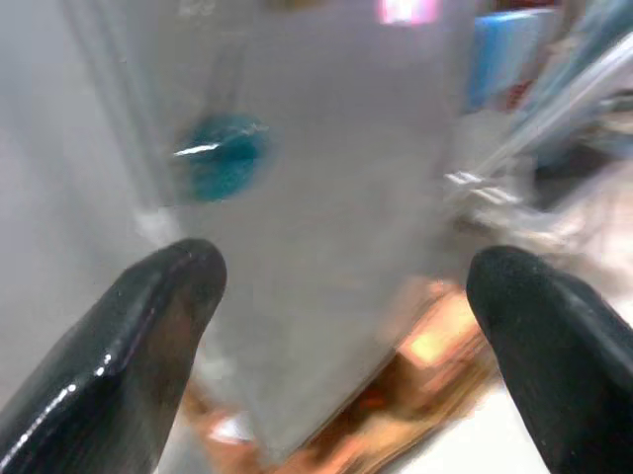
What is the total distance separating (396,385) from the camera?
0.843 meters

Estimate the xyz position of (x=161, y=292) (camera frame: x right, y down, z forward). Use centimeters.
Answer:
(-2.7, 1.0, 7.0)

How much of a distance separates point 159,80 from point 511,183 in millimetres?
725

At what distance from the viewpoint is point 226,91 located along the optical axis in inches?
10.81

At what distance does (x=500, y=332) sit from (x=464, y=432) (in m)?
0.896

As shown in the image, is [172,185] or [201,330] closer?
[201,330]

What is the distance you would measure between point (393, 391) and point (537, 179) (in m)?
0.557

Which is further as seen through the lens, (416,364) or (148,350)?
(416,364)

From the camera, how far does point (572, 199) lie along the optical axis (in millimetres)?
834

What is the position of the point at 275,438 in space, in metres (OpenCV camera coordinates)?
(-0.060, 0.282, 0.558)

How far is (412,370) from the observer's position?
30.78 inches

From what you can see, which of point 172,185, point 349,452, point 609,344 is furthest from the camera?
point 349,452

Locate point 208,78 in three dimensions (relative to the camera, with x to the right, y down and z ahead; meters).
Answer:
(-0.072, -0.104, 0.263)

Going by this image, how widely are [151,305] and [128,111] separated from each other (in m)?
0.230

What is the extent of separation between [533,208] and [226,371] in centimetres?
69.4

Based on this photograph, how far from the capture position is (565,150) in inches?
33.22

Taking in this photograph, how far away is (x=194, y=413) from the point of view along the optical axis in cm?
74.7

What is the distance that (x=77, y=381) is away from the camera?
5.6cm

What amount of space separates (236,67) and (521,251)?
0.240m

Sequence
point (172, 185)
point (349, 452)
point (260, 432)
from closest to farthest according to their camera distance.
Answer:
point (172, 185)
point (260, 432)
point (349, 452)

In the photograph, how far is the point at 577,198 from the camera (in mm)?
838

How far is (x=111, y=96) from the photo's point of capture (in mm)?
255
